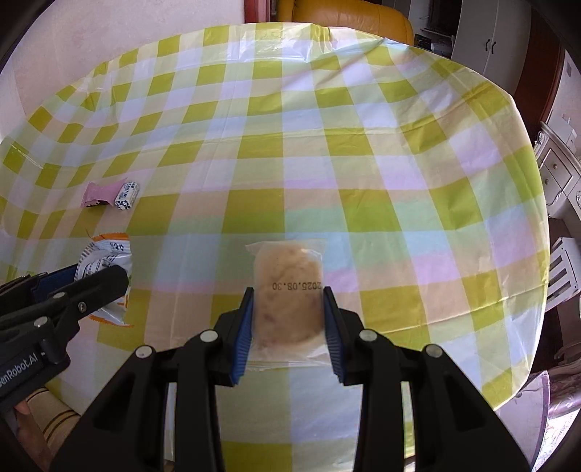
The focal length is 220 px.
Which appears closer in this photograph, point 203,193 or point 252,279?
point 252,279

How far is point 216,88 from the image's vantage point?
1.102 feet

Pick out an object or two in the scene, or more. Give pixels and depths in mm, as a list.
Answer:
- rounded tan cake (287, 291): 113 mm

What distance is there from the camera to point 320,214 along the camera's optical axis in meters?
0.209

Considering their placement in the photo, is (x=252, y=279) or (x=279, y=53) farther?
(x=279, y=53)

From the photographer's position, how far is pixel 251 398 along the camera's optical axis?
0.398 feet

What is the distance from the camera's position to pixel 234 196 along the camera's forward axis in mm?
219

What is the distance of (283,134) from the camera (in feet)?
0.927

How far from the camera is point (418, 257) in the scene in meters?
0.183

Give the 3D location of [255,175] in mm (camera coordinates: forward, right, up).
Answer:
(239, -37, 71)

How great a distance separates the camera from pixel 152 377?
0.054m

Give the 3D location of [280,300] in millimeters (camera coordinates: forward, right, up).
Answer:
(110, -4, -31)

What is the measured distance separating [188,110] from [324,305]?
1.287 feet

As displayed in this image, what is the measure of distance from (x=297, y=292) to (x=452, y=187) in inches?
9.06

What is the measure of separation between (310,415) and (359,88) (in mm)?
430

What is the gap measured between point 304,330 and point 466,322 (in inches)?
6.46

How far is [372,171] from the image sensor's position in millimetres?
242

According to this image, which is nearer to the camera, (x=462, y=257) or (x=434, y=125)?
(x=462, y=257)
